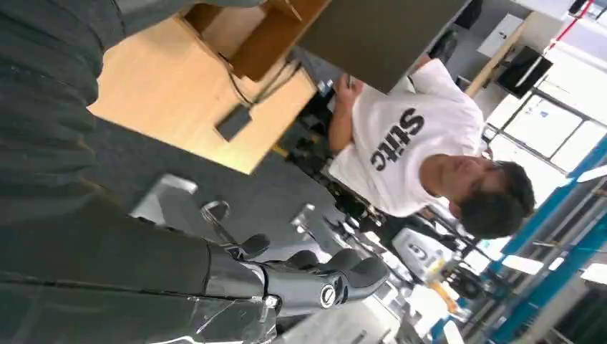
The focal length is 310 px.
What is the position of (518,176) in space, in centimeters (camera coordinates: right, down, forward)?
(59.5, 0.7, 85.2)

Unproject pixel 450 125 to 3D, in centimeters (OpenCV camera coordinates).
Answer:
(47.2, -15.8, 99.4)

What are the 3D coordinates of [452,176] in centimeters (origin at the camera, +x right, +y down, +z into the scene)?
(44.8, 0.8, 92.9)

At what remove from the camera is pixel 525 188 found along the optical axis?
2.754ft

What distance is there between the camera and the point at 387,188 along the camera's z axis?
1.093 meters

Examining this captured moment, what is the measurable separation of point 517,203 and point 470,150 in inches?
9.29

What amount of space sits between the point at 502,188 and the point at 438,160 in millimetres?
198

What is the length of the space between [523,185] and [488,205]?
0.105 metres

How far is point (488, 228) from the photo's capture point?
0.864m

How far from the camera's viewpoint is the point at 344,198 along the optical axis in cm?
242.5

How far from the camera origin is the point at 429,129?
1009 millimetres

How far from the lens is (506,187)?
851mm

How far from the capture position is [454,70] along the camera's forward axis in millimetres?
2693

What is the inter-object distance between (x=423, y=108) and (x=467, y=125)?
146 mm

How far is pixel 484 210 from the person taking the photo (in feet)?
2.821

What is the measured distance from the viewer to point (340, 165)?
1.157 metres
